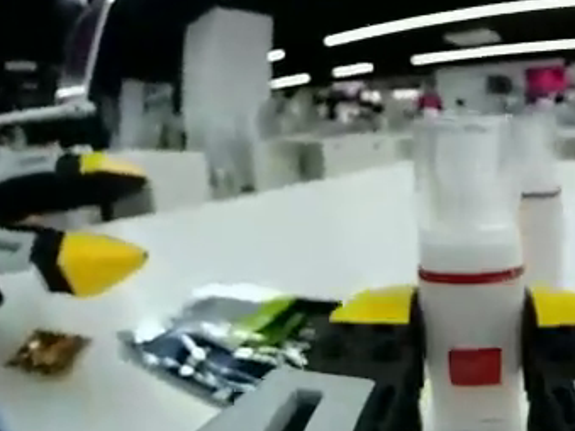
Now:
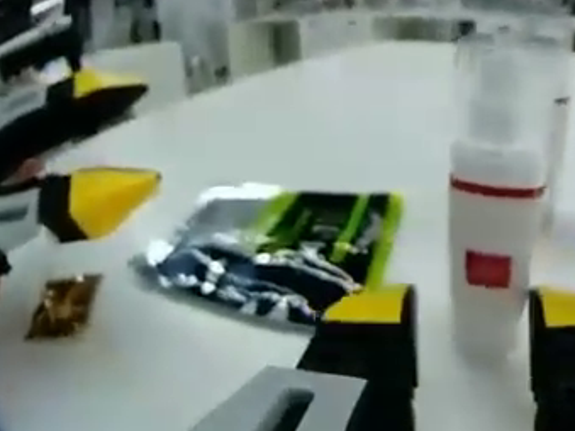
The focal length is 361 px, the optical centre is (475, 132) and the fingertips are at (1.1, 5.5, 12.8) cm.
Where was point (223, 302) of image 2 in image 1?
[198, 385]
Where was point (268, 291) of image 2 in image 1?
[244, 382]
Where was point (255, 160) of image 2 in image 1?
[260, 263]
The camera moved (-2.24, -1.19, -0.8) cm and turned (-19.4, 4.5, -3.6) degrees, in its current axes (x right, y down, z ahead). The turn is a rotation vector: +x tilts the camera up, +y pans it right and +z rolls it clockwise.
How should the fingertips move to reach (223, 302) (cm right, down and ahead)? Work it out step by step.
Same point in image 1: (198, 385)
Lens distortion: too large to triangulate
Depth ~ 13.3 cm
Right of the camera ~ -12.7 cm
Down from the camera ~ 8.6 cm
Offset = (right, down, depth) - fingertips = (-12.7, 8.6, 13.3) - (1.1, 5.5, 12.8) = (-13.8, 3.1, 0.5) cm
Between the fingers? no
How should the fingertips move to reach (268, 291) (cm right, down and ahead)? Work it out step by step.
Same point in image 1: (244, 382)
Lens distortion: too large to triangulate
Depth ~ 14.9 cm
Right of the camera ~ -10.6 cm
Down from the camera ~ 8.1 cm
Offset = (right, down, depth) - fingertips = (-10.6, 8.1, 14.9) - (1.1, 5.5, 12.8) = (-11.7, 2.6, 2.1) cm
Between the fingers? no
